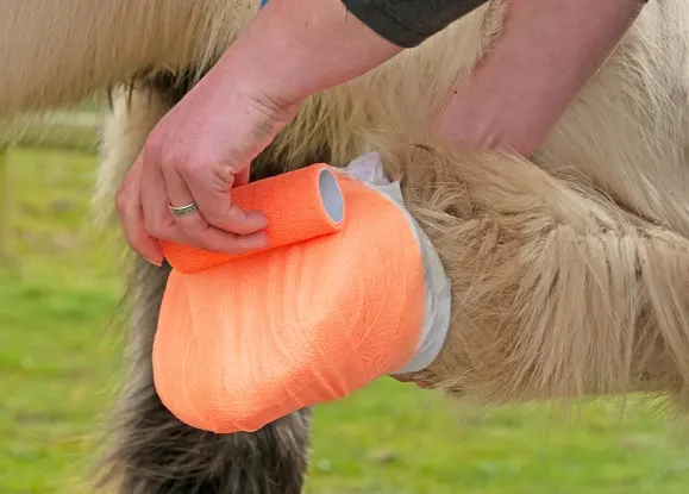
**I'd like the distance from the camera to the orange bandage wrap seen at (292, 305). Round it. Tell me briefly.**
Roughly 108 cm.

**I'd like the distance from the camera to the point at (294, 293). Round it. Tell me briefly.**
Roughly 108 cm.

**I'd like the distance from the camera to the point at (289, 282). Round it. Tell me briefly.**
Roughly 109 cm.

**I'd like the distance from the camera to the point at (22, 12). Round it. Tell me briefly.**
Roughly 112 cm.

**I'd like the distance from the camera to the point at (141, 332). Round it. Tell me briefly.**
Roughly 146 cm.

